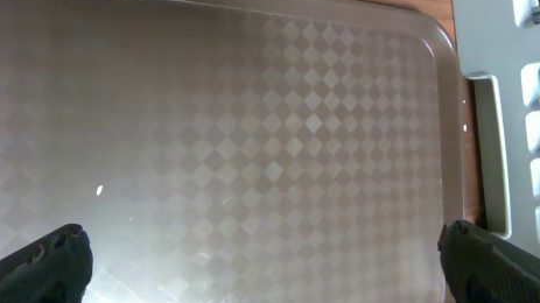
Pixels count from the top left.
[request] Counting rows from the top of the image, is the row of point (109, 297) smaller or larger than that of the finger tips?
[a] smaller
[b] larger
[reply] b
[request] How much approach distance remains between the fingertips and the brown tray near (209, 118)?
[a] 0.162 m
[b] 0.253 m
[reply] a
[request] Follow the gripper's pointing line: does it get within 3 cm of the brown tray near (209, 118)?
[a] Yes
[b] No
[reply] b
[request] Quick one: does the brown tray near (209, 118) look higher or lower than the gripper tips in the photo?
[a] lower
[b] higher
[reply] b
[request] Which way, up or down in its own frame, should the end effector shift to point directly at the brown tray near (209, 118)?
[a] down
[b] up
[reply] a
